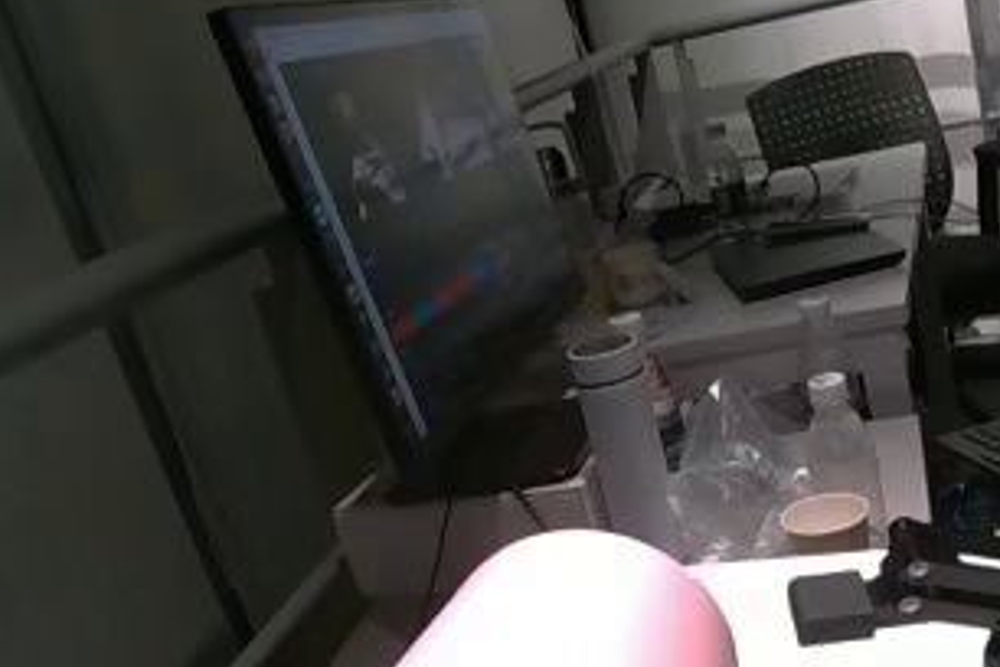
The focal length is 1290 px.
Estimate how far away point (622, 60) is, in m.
2.936
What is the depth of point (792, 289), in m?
1.690
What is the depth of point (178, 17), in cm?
152.3
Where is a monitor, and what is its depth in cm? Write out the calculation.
Position in the image: (380, 106)
Edge pixels: (341, 5), (498, 383)
Size in pixels = √((498 - 341)² + (383 - 5)²) = 409 px
Physical size ≈ 36.1 cm
Depth = focal length × physical size / size in pixels = 1290 × 36.1 / 409 = 113.9 cm
